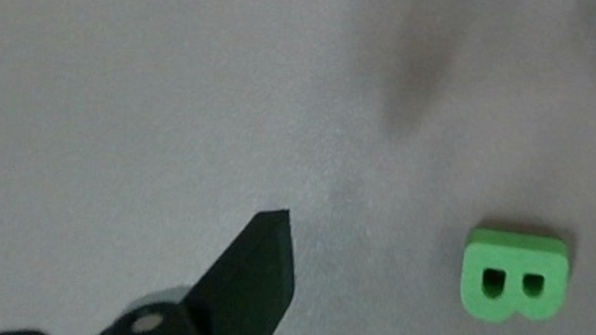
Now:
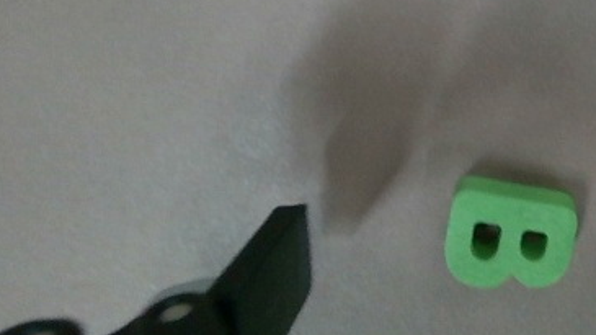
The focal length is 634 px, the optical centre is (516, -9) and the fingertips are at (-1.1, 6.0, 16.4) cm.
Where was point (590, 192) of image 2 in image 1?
[579, 238]
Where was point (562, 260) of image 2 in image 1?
[558, 297]
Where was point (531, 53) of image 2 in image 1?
[523, 126]
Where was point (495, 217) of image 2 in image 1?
[500, 263]
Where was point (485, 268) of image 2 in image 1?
[494, 305]
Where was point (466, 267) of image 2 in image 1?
[478, 304]
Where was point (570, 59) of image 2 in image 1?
[555, 131]
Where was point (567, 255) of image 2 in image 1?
[561, 292]
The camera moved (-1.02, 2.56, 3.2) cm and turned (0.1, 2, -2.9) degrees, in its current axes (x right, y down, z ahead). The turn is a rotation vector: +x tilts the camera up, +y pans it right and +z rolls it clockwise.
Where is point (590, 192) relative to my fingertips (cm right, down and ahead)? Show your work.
Match in image 1: (579, 238)
Lens distortion: small
Without the rotation = (579, 238) rotated by (-0.1, -2, 2.9) degrees = (544, 241)
Shift in y = 241 - 192 = 49 px
Pixels from centre = 241 - (-9) = 250 px
Depth = (focal length · move down - pixels from centre · move ahead) / shift = (634 · 2.56 - 250 · 3.2) / 49 = (1623.04 - 800) / 49 = 823.04 / 49 = 16.8 cm
Right of the camera = (x - centre x) · depth / focal length = (590 - 516) · 16.8 / 634 = 2.0 cm
Down from the camera = (y - centre y) · depth / focal length = (192 - (-9)) · 16.8 / 634 = 5.3 cm
From the fingertips = (right, down, depth) - fingertips = (2.0, 5.3, 16.8) - (-1.1, 6.0, 16.4) = (3.1, -0.7, 0.4) cm
Between the fingers? maybe
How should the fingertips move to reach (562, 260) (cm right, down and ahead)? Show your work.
Match in image 1: (558, 297)
Lens distortion: small
Without the rotation = (558, 297) rotated by (-0.1, -2, 2.9) degrees = (520, 299)
Shift in x = 520 - 562 = -42 px
Pixels from centre = 520 - 516 = 4 px
Depth = (focal length · move right - pixels from centre · move ahead) / shift = (634 · (-1.02) - 4 · 3.2) / (-42) = (-646.68 - 12.8) / (-42) = -659.48 / (-42) = 15.7 cm
Right of the camera = (x - centre x) · depth / focal length = (562 - 516) · 15.7 / 634 = 1.1 cm
Down from the camera = (y - centre y) · depth / focal length = (260 - (-9)) · 15.7 / 634 = 6.7 cm
From the fingertips = (right, down, depth) - fingertips = (1.1, 6.7, 15.7) - (-1.1, 6.0, 16.4) = (2.2, 0.7, -0.7) cm
Between the fingers? maybe
